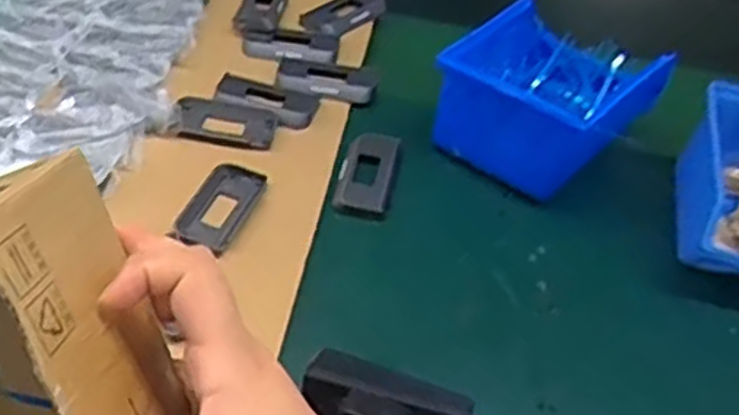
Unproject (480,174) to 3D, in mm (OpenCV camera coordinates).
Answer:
(69, -21, 598)

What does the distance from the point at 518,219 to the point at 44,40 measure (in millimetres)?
379

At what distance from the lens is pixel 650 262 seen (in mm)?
566

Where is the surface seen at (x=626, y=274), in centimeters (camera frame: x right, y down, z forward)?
(14.9, 4.3, 55.4)

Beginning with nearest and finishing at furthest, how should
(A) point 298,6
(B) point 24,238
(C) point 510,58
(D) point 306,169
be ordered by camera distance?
(B) point 24,238 → (D) point 306,169 → (C) point 510,58 → (A) point 298,6

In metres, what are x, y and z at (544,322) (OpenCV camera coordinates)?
(0.097, 0.069, 0.521)

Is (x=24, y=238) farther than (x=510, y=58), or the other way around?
(x=510, y=58)

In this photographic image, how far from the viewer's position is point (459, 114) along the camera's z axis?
59.7 centimetres

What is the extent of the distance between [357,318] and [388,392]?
0.14 meters

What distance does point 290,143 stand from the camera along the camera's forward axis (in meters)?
0.59

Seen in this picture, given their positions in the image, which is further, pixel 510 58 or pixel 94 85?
pixel 510 58

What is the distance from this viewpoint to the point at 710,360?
20.93 inches

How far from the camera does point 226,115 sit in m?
0.61

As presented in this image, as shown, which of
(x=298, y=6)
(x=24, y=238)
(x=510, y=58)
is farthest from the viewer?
(x=298, y=6)

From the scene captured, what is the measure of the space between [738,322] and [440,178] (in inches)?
7.57

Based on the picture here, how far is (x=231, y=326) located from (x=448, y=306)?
9.20 inches

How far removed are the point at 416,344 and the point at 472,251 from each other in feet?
0.30

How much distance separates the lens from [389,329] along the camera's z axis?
0.50 meters

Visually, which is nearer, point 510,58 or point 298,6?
point 510,58

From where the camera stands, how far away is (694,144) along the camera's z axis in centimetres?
60.6

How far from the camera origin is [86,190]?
32.7 cm

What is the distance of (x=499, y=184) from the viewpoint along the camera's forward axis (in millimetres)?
591

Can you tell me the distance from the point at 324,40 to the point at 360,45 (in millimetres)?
31
